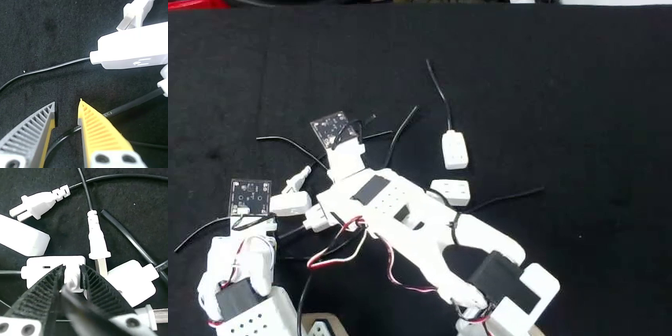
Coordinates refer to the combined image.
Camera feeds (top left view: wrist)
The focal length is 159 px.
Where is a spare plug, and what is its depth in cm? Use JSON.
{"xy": [134, 14], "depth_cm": 11.6}
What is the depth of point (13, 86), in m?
0.160
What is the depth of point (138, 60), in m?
0.110
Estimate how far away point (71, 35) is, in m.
0.147
